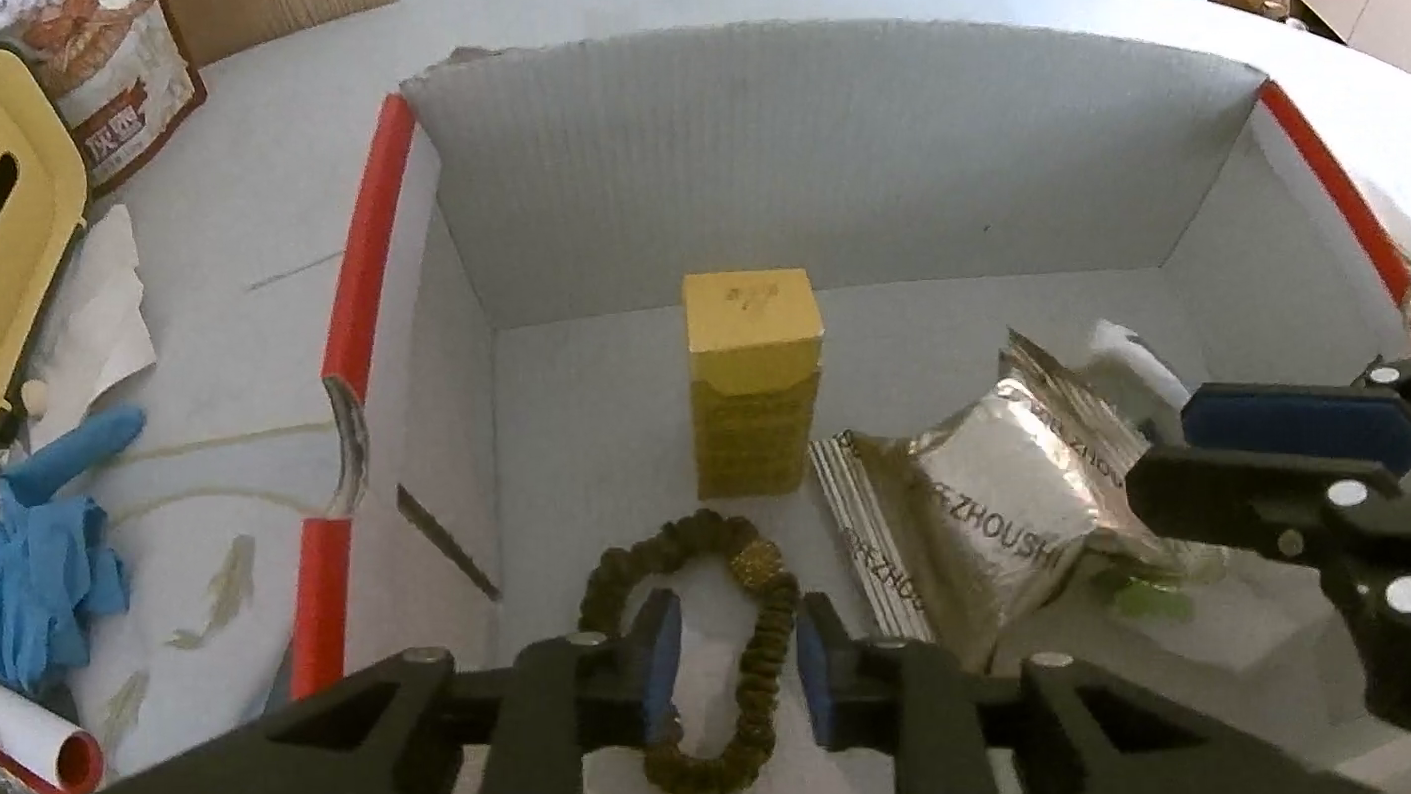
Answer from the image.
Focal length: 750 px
[INFO] the small yellow carton measured width: 0.03 m
